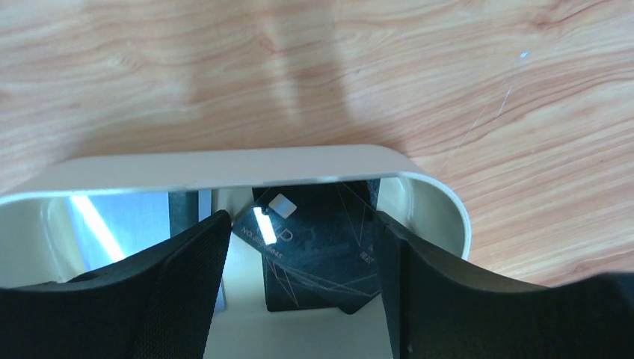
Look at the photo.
how far away is the cream oval tray at 224,161 from the camera in this shot
[A] 3 in
[B] 5 in
B
Between point 298,115 and point 392,287, what's closest to the camera?
[A] point 392,287
[B] point 298,115
A
Which is closest to the camera between point 109,244 and point 516,182?
[A] point 516,182
[B] point 109,244
B
Give the 3D distance separating the cream oval tray at 224,161 and point 469,183.
[A] 5 in
[B] 3 in
[C] 9 in
A
